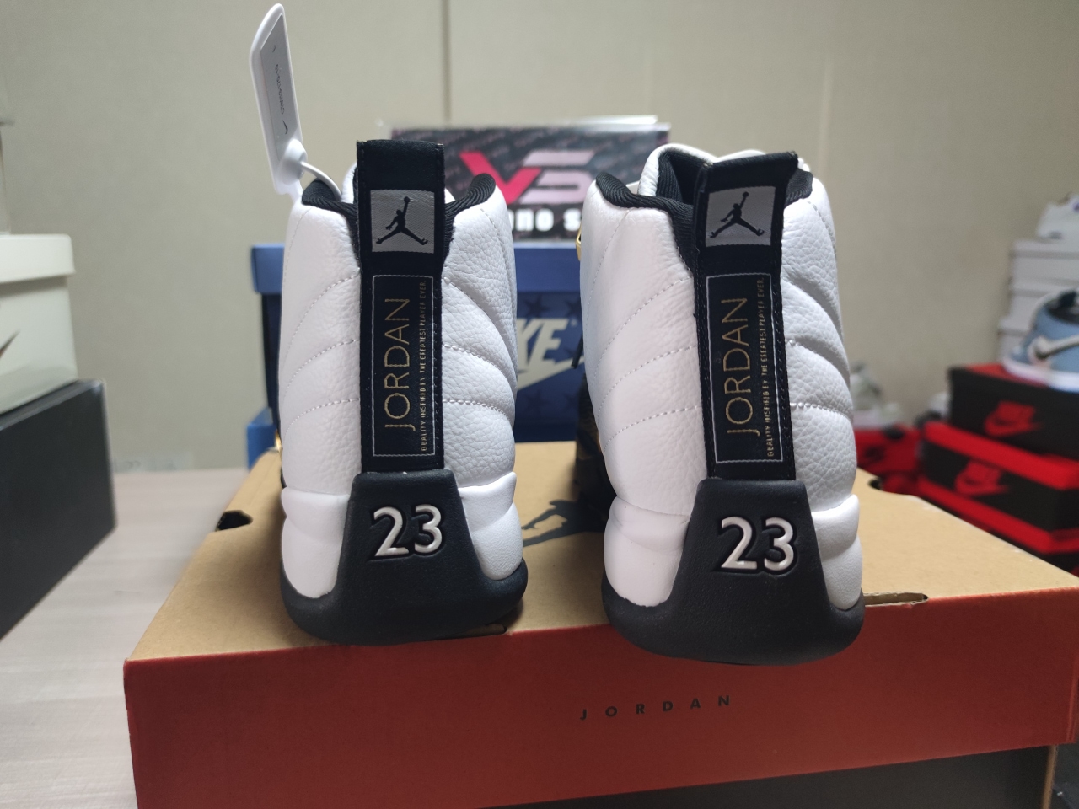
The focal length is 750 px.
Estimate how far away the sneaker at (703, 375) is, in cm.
35.7
